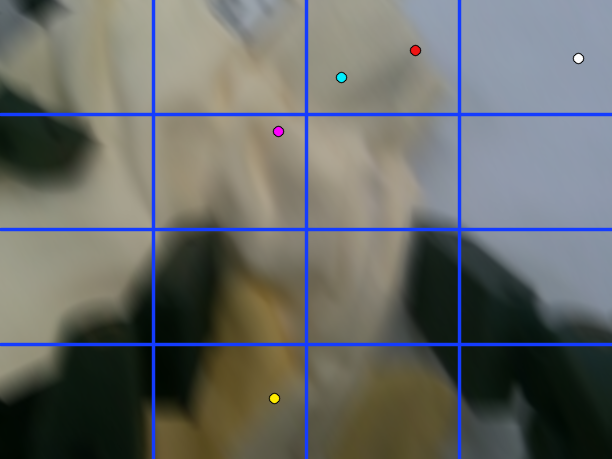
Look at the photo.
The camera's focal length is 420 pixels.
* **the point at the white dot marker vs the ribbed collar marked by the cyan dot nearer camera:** the ribbed collar marked by the cyan dot
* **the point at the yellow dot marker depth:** 8 centimetres
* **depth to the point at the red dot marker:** 9 centimetres
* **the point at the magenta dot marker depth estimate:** 9 centimetres
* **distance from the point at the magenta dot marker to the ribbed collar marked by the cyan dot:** 2 centimetres
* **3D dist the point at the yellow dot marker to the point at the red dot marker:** 8 centimetres
